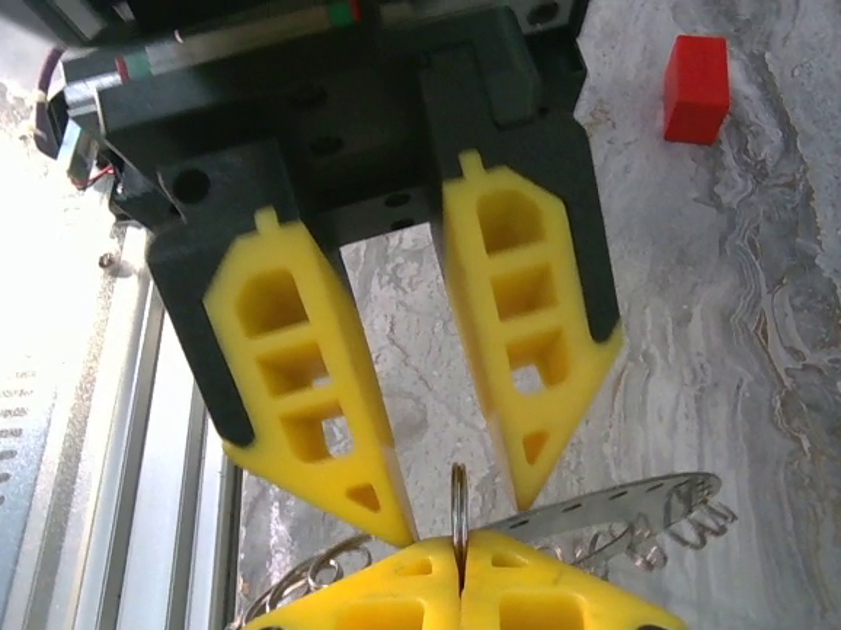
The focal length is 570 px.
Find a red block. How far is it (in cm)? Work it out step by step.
Position in the image: (696, 93)
Endpoints: (696, 37), (696, 143)
Size in the image = 143 - 37 = 106 px
Physical size: about 6.4 cm
Depth = focal length * physical size / size in the image = 570 * 6.4 / 106 = 34.4 cm
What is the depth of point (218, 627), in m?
0.23
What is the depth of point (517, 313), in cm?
10.9
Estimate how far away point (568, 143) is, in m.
0.10
